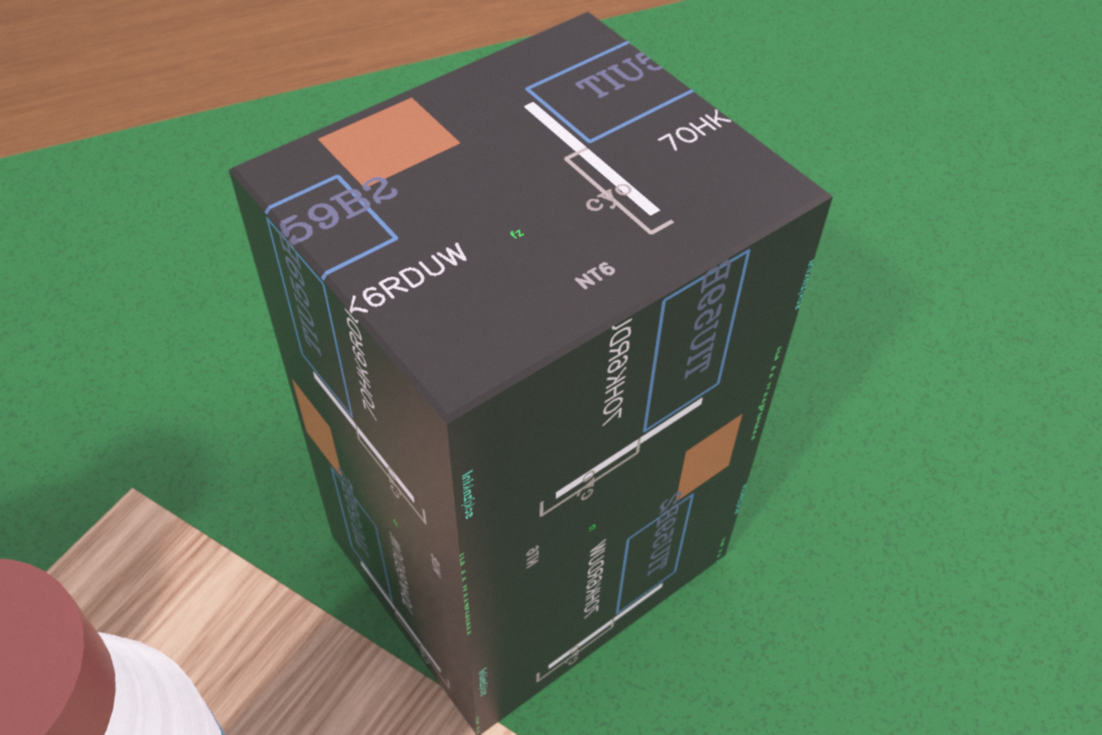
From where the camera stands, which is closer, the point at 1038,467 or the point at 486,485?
the point at 486,485

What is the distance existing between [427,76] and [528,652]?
240mm

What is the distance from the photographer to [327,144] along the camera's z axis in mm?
184

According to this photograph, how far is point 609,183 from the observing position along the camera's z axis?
17.9 centimetres

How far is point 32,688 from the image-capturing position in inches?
5.01

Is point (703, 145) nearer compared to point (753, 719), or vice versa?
point (703, 145)

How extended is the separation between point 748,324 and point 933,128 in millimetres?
231

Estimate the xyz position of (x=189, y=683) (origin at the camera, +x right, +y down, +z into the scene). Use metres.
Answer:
(-0.055, 0.048, 0.165)

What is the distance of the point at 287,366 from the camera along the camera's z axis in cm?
22.0

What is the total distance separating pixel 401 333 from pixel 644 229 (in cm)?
4.3

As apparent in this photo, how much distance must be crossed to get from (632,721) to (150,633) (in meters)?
0.117

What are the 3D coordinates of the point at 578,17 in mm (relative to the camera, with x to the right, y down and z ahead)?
(5, -67, 208)

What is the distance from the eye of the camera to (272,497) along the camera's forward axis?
0.937 feet

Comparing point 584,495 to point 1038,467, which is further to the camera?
point 1038,467

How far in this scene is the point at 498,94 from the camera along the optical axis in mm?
193

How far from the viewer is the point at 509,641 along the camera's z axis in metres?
0.219

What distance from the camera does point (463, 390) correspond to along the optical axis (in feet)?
0.499
